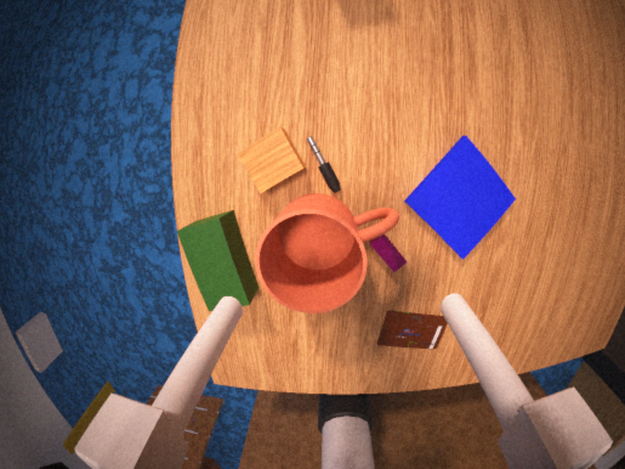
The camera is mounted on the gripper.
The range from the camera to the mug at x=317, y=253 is 28.0 centimetres.
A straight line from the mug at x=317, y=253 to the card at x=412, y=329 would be 15.5 centimetres long.
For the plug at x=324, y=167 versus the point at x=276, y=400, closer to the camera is the plug at x=324, y=167.
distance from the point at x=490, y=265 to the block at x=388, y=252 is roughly 13.8 centimetres
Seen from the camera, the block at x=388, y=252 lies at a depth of 26.4 centimetres.
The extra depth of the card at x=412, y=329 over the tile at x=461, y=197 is 5.7 centimetres.
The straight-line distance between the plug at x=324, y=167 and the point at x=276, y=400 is 61.7 centimetres.
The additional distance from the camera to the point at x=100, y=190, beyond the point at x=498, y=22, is 104.6 centimetres.
